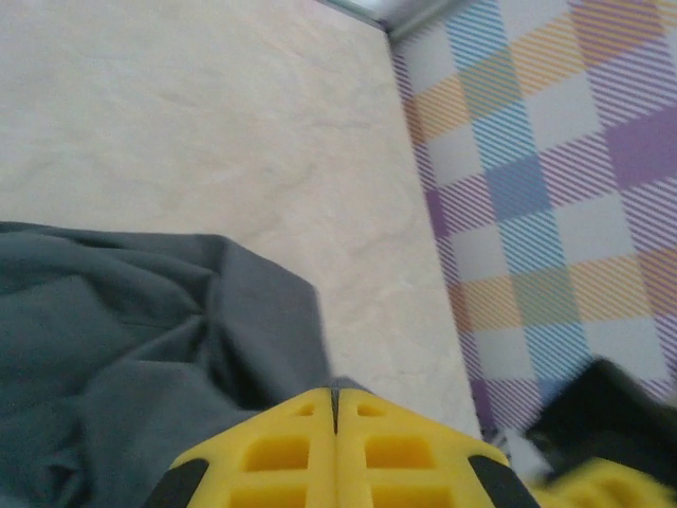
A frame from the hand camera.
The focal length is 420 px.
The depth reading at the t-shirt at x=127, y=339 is 28.7 centimetres.
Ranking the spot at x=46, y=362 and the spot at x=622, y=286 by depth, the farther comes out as the spot at x=622, y=286.
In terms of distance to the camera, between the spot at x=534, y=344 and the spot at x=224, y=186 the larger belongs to the spot at x=534, y=344.
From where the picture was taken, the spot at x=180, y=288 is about 32.5 centimetres away.
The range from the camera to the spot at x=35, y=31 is 32.1 centimetres.
